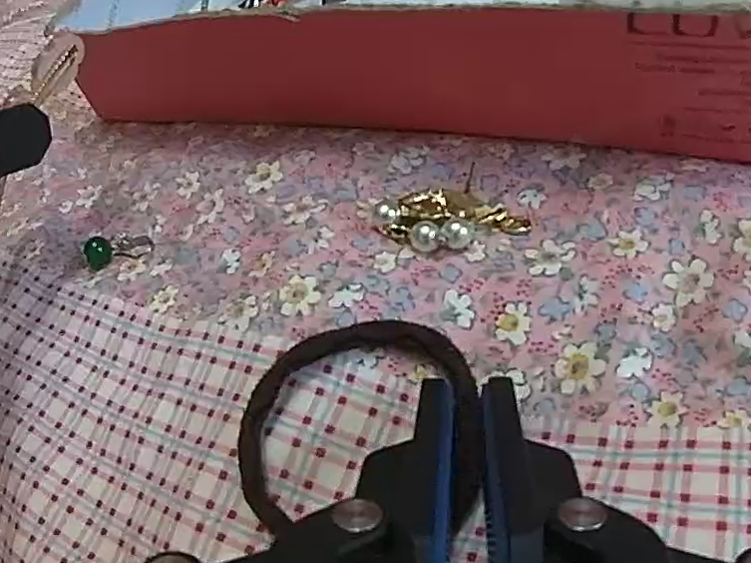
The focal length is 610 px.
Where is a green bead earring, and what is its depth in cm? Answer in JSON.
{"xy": [101, 254], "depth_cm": 17.0}
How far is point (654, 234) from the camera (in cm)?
14.2
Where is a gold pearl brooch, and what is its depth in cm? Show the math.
Location: (450, 219)
Edge pixels: (380, 225), (512, 214)
Span in the image = sqrt((512 - 380)**2 + (225 - 214)**2) = 132 px
Physical span ~ 3.4 cm
Depth = focal length * physical span / span in the image = 610 * 3.4 / 132 = 15.7 cm
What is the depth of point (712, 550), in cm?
8.9
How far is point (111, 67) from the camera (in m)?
0.19
